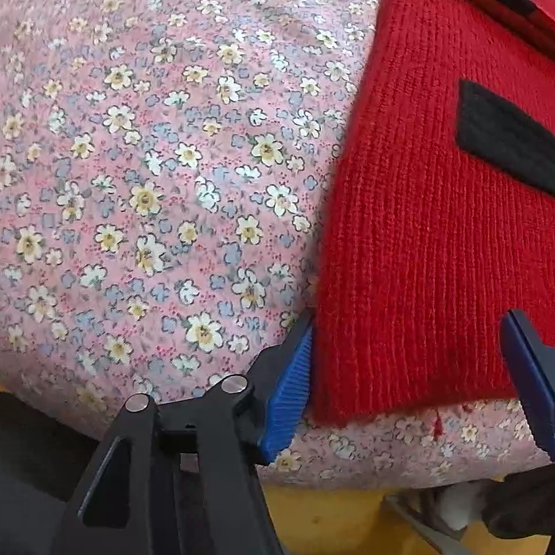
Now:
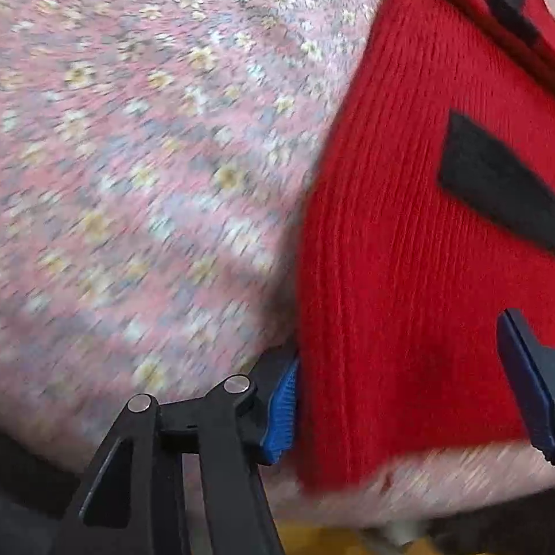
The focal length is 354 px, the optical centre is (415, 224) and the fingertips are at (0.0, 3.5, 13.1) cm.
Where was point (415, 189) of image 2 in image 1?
[436, 153]
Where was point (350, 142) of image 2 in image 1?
[369, 117]
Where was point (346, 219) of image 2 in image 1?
[369, 186]
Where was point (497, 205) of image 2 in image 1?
[516, 164]
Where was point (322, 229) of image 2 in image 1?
[346, 197]
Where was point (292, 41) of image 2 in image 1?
[309, 33]
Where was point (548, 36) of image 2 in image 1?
[545, 9]
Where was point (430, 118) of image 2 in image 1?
[442, 90]
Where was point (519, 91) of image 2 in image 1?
[524, 61]
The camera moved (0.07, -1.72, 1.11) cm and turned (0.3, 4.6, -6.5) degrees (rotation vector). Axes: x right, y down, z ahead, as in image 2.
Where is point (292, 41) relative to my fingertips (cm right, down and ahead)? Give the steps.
Match in image 1: (309, 33)
Lens distortion: too large to triangulate
Depth by eye ≈ 13.0 cm
Right of the camera ≈ -5.2 cm
Down from the camera ≈ -7.9 cm
From the fingertips = (right, down, depth) − fingertips = (-5.2, -7.9, 13.0) − (0.0, 3.5, 13.1) = (-5.2, -11.4, -0.1) cm
Would the fingertips close on that exact spot? no
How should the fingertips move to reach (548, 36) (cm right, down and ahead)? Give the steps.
Match in image 1: (545, 9)
Lens distortion: too large to triangulate
Depth by eye ≈ 26.2 cm
Right of the camera ≈ 11.7 cm
Down from the camera ≈ -16.5 cm
From the fingertips = (right, down, depth) − fingertips = (11.7, -16.5, 26.2) − (0.0, 3.5, 13.1) = (11.7, -20.0, 13.1) cm
Would the fingertips close on that exact spot? no
